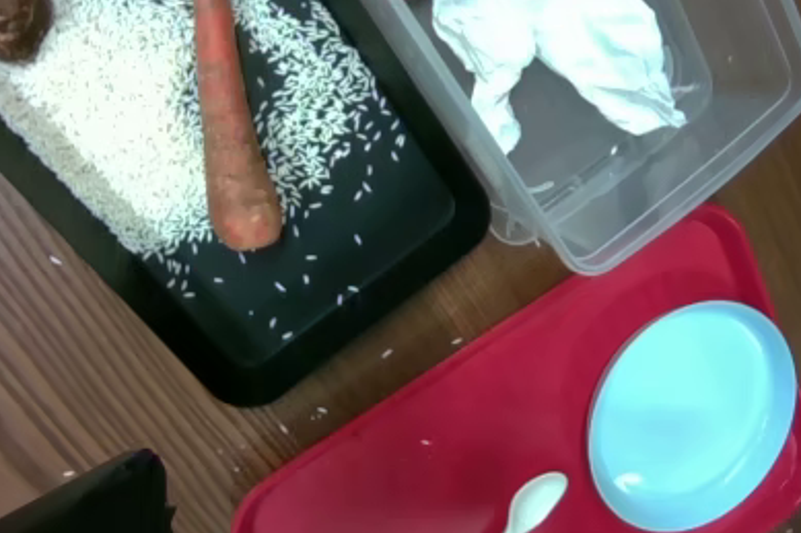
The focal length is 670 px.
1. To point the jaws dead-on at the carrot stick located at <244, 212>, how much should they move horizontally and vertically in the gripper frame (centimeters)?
Move the gripper 13.0cm left and 6.2cm down.
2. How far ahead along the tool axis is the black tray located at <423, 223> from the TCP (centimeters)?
Around 30.9cm forward.
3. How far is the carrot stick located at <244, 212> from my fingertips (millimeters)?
Approximately 284mm.
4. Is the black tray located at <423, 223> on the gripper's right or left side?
Left, as far as I can tell.
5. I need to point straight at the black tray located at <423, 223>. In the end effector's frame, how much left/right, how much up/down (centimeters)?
Shift 4.6cm left and 9.6cm down.
